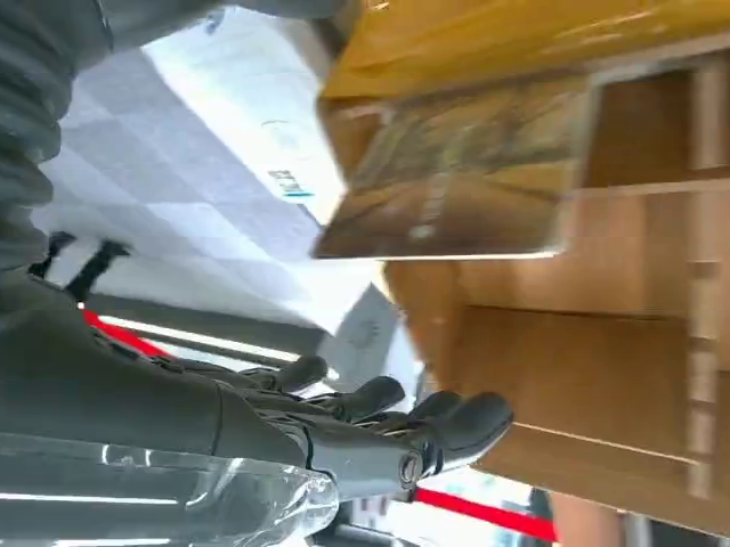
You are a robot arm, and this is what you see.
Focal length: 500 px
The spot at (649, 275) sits 18.1 cm from the camera.
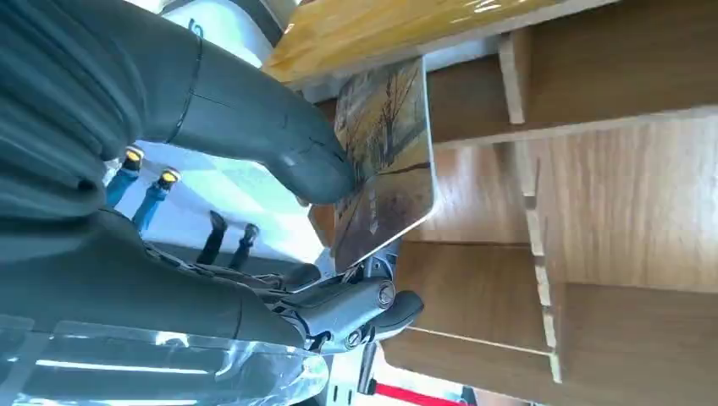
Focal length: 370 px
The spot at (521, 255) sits 19.1 cm from the camera.
